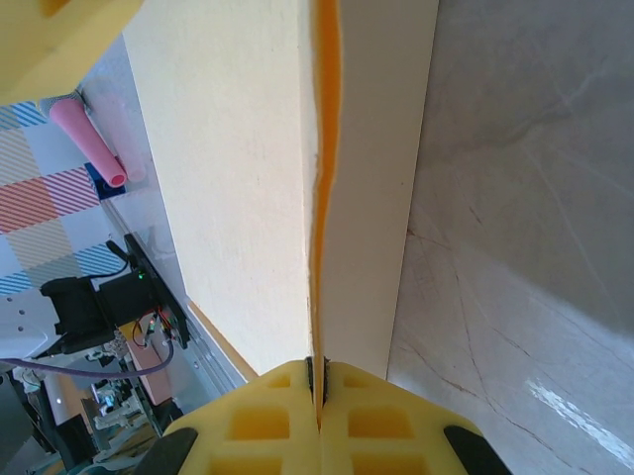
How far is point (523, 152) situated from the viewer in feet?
0.273

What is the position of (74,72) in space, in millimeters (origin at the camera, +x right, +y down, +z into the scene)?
(-54, -38, 88)

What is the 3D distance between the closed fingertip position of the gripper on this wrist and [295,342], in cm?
3.0

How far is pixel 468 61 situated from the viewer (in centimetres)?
8.6

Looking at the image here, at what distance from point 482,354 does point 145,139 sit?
0.308 meters

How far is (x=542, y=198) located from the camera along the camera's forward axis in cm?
8.3

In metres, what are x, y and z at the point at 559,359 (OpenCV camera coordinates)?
(0.060, 0.029, 0.094)

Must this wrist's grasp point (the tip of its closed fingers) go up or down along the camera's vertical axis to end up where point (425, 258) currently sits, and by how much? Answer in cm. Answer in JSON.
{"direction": "up", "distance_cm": 2.9}

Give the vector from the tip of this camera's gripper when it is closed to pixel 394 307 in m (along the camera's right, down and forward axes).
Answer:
(0.027, -0.011, 0.043)

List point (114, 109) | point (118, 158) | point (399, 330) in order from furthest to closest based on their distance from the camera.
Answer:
point (118, 158), point (114, 109), point (399, 330)

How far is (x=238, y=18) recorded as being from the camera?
86 mm

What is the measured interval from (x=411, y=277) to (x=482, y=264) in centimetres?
2.7

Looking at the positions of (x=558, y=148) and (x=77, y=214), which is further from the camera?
(x=77, y=214)

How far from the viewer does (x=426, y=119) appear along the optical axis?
100mm

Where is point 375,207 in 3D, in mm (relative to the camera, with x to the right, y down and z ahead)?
(17, -8, 102)

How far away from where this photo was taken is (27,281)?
2.435 ft

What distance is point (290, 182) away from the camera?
8.9 cm

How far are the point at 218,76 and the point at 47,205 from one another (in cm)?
74.5

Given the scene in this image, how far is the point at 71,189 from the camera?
2.316ft

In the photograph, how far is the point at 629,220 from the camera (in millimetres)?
72

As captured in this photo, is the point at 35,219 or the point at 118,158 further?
the point at 35,219

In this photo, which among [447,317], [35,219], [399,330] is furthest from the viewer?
[35,219]

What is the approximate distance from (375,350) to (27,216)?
0.761m

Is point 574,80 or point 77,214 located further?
point 77,214

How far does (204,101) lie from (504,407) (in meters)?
0.125

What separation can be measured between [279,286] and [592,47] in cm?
9.0

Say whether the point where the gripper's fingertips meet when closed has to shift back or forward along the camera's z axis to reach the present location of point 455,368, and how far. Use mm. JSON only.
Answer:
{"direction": "forward", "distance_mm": 31}
